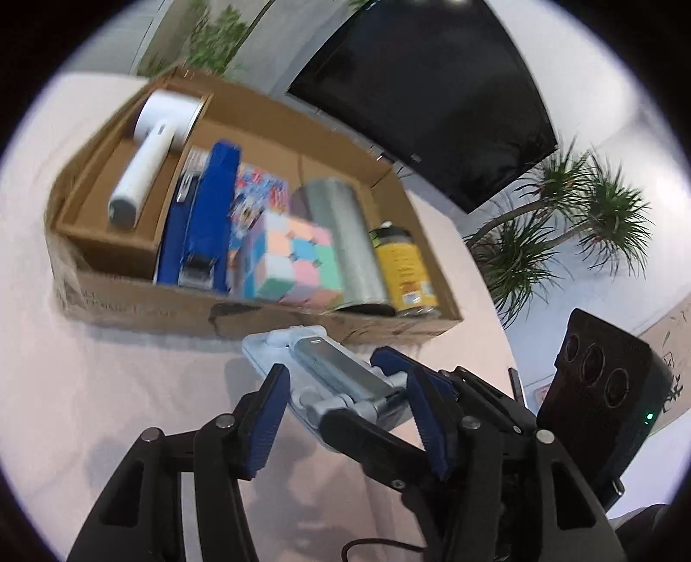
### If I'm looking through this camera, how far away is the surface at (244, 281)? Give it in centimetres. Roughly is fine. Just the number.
18

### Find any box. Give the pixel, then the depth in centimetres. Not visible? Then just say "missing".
(143, 303), 13 centimeters

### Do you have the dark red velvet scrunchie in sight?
No

